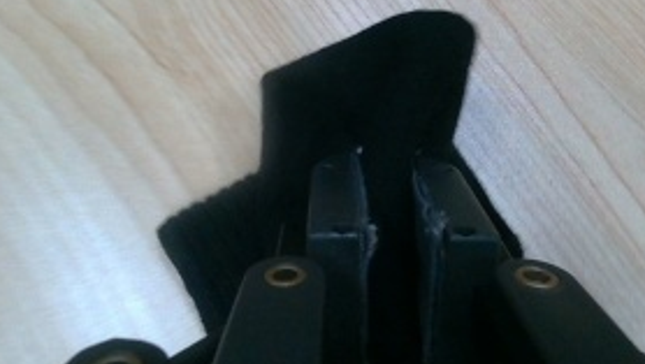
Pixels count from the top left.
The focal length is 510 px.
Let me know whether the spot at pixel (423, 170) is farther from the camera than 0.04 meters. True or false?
True.
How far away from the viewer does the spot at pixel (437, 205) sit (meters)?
It's roughly 0.083 meters from the lens.
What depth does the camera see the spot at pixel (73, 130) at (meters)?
0.137 meters or so.
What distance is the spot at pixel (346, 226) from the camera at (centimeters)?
Maybe 7.8 centimeters.
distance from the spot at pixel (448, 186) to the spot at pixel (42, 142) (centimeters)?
It's about 10.9 centimeters.
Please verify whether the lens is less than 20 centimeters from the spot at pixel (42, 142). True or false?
True.
